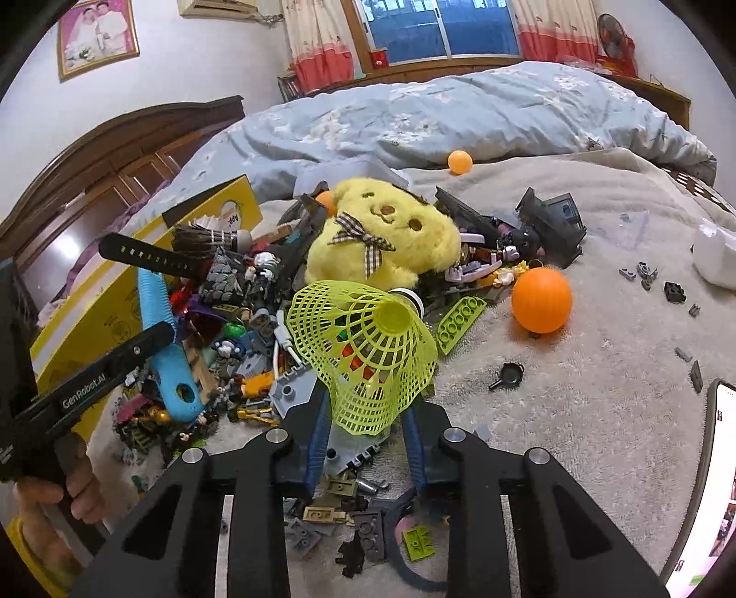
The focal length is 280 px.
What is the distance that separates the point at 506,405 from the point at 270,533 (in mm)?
127

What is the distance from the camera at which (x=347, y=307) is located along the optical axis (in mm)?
117

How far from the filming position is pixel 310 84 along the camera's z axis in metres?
1.827

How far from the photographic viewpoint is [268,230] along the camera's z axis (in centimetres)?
43.4

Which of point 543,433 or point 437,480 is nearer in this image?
point 437,480

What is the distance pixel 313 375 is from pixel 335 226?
9.1cm

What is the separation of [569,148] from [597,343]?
0.442 meters

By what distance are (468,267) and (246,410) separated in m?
0.176

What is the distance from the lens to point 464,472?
0.062 meters

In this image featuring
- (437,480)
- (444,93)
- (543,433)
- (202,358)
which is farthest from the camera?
(444,93)

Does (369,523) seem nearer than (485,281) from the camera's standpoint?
Yes

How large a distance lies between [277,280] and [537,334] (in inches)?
7.12

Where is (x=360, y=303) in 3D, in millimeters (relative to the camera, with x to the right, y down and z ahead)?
(-3, -3, 118)

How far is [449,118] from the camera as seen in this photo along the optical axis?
43.2 centimetres

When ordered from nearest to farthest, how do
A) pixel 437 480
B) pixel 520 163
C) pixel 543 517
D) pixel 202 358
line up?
pixel 543 517, pixel 437 480, pixel 202 358, pixel 520 163

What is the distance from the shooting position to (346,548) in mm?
95

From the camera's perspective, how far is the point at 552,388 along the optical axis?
12.5cm

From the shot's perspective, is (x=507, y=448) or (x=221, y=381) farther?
(x=221, y=381)

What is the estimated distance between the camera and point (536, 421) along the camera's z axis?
116 mm

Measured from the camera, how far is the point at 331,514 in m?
0.106

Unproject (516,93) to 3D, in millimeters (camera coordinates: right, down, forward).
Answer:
(311, -454, 401)

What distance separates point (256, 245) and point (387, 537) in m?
0.247

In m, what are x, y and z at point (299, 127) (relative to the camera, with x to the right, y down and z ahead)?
(-0.180, -0.476, 0.614)
